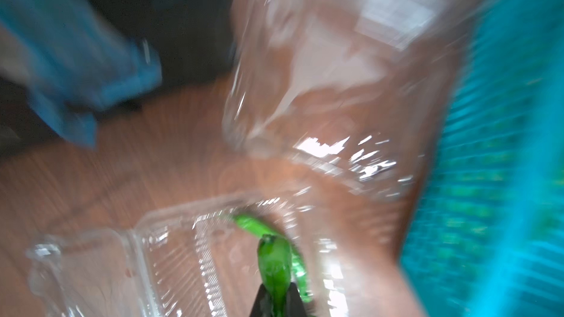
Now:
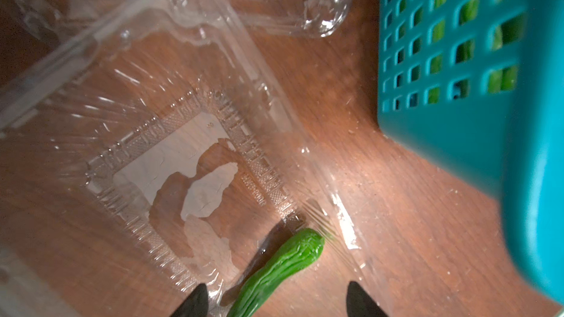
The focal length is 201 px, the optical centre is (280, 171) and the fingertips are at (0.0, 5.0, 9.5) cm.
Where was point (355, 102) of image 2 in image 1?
[387, 243]
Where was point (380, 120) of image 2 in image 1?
[399, 263]
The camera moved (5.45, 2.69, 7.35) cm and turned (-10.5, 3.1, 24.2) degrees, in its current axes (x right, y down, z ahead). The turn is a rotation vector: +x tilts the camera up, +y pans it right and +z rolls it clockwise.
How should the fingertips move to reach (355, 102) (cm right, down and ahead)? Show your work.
Same point in image 1: (387, 243)
Lens distortion: small, but non-square pixels can throw off triangulation
Depth ≈ 13.6 cm
Right of the camera ≈ 5.1 cm
Down from the camera ≈ -4.4 cm
Offset = (right, down, depth) − fingertips = (5.1, -4.4, 13.6) − (0.0, 5.0, 9.5) = (5.1, -9.4, 4.1) cm
Would closing now pinch that exact spot? no
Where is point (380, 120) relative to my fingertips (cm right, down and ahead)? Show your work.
Same point in image 1: (399, 263)
Lens distortion: small, but non-square pixels can throw off triangulation
Depth ≈ 13.2 cm
Right of the camera ≈ 6.5 cm
Down from the camera ≈ -3.1 cm
Offset = (right, down, depth) − fingertips = (6.5, -3.1, 13.2) − (0.0, 5.0, 9.5) = (6.5, -8.1, 3.7) cm
Would closing now pinch that exact spot? no
